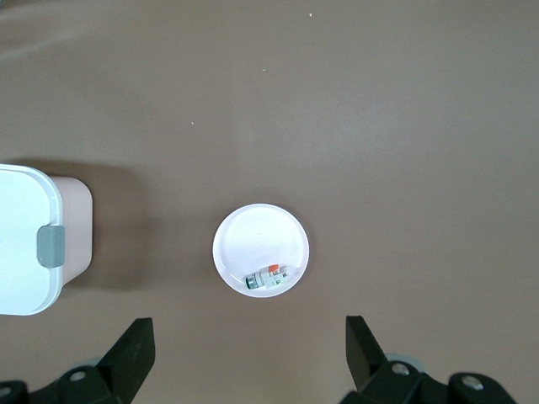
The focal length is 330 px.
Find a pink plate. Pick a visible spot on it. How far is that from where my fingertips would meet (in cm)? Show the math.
Where the fingertips would meet: at (250, 321), depth ≈ 16.4 cm
Pink plate: at (253, 231), depth ≈ 63.3 cm
Forward = object depth − fingertip depth = 63.3 − 16.4 = 46.9 cm
Right of the fingertips ≈ -2.3 cm
Down from the fingertips ≈ -0.4 cm
Straight-line distance = √(forward² + right² + down²) = √(46.9² + (-2.3)² + (-0.4)²) = 47.0 cm
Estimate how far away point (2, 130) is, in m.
0.636
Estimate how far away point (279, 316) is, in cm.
65.7
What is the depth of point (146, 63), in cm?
61.2
